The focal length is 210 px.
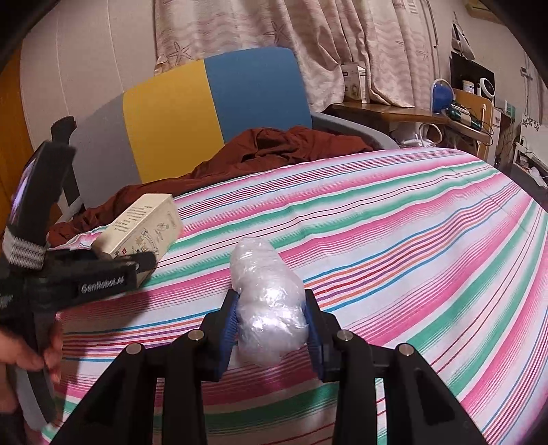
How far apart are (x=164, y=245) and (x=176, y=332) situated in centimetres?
10.5

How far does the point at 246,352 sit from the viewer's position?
0.092 meters

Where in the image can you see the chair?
[212,99]

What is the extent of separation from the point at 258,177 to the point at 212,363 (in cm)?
28.7

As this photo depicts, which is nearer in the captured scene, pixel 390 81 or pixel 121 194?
pixel 121 194

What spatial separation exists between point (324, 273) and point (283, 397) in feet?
0.323

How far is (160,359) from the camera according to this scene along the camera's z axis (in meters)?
0.065

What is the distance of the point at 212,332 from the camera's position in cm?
8.1

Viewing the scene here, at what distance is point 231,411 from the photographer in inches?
3.55

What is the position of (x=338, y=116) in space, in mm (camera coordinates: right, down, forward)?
(332, -585, 844)

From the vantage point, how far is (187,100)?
640 mm

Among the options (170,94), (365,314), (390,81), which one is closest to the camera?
(365,314)

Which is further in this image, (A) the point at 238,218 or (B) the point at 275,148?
(B) the point at 275,148

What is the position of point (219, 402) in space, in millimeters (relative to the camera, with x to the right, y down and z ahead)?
(-30, 98, 95)

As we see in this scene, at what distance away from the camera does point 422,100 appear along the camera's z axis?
2.844ft

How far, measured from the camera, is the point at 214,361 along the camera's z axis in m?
0.068

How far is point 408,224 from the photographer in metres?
0.184

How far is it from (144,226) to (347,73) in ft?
3.756
